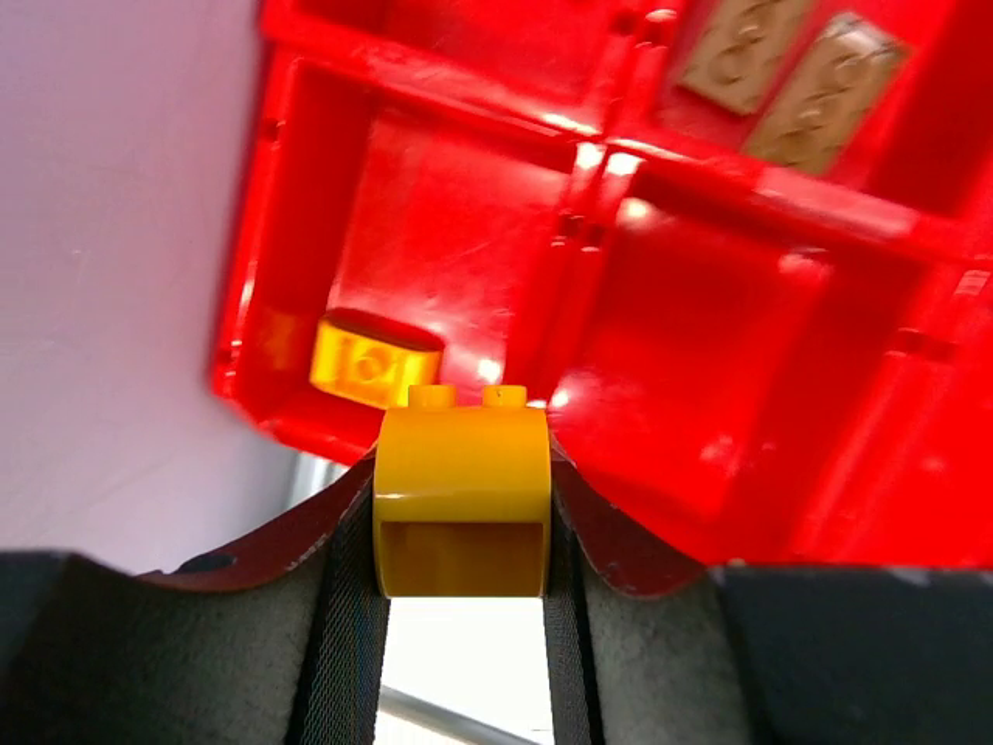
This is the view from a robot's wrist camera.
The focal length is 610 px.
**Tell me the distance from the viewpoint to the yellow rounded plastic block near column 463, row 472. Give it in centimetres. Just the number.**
10.7

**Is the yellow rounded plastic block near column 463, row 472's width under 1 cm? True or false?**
false

